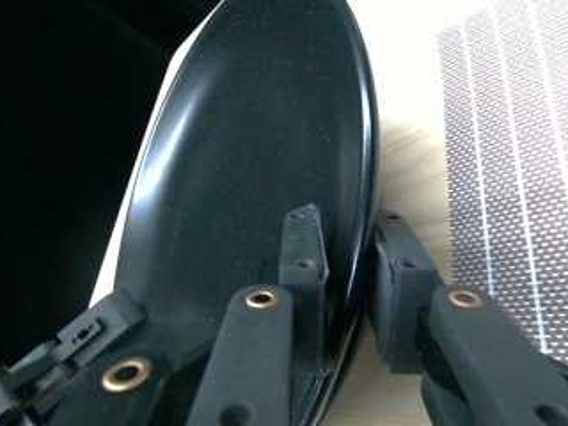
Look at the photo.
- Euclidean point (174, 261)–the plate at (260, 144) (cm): 8.8
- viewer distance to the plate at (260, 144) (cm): 18.6
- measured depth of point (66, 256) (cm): 125.6
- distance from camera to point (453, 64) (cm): 16.3
